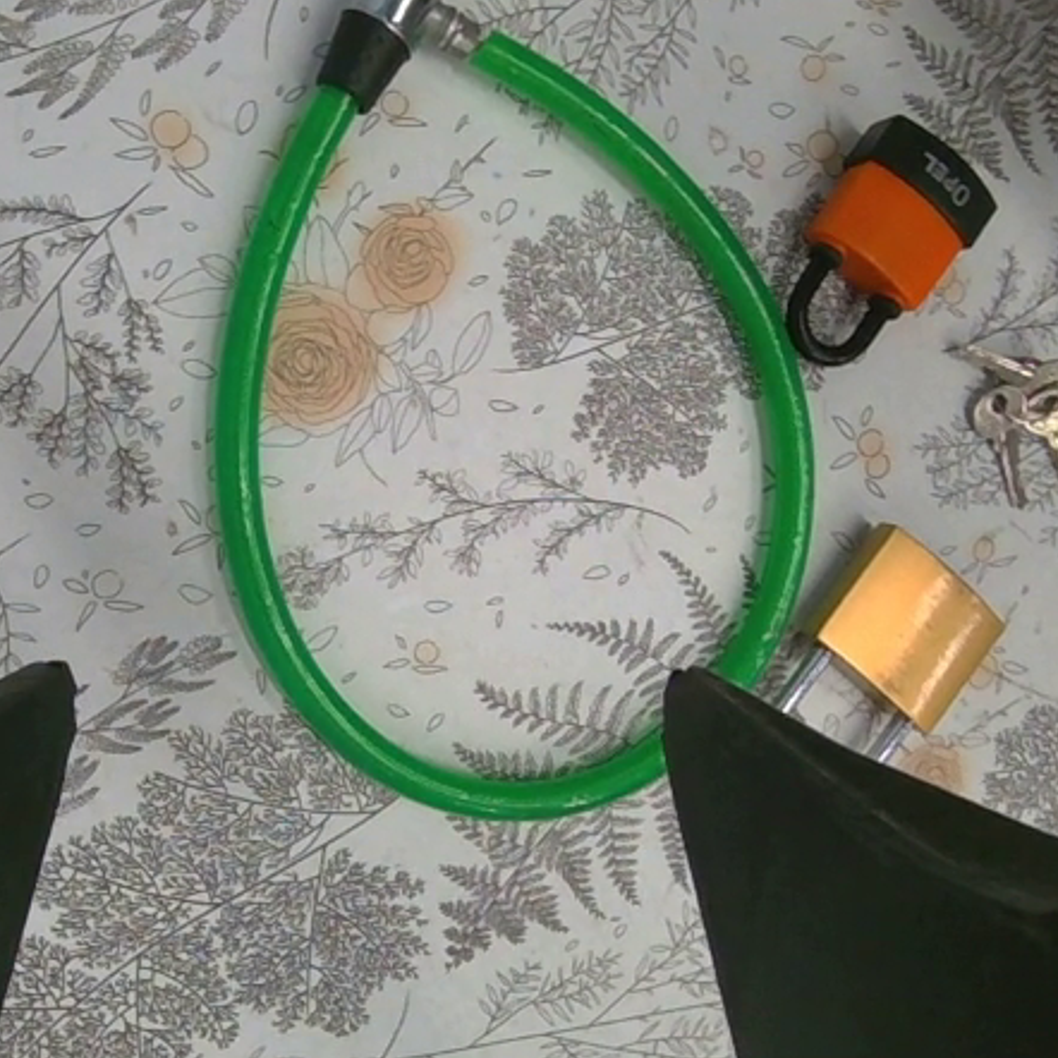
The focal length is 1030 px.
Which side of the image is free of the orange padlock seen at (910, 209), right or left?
left
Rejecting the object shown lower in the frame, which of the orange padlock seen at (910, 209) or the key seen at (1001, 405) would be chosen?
the orange padlock
